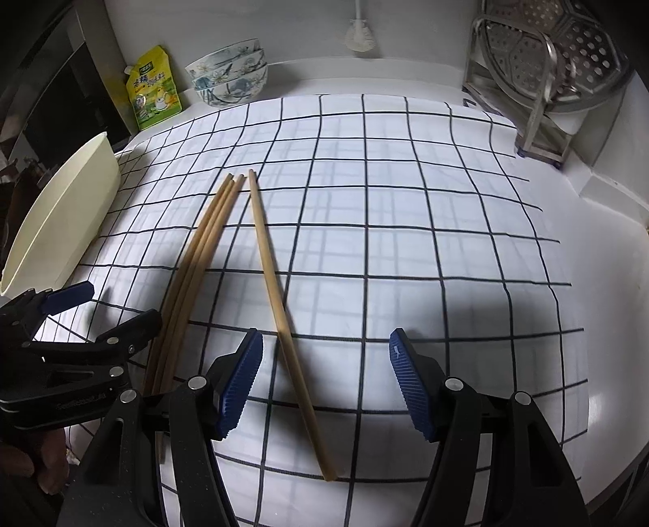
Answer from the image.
In camera coordinates, the single chopstick seen at (x=280, y=307) has a depth of 14.3 centimetres.
Judging by eye, the spot at (x=160, y=204) is 20.7 centimetres from the camera.
Checking the spot at (x=239, y=88) against the spot at (x=487, y=209), the one with less depth is the spot at (x=487, y=209).
The Euclidean distance from the spot at (x=349, y=297) to the single chopstick seen at (x=280, y=307) measures 4.1 centimetres.
The estimated depth of the spot at (x=171, y=207) from the camera is 20.0 centimetres.
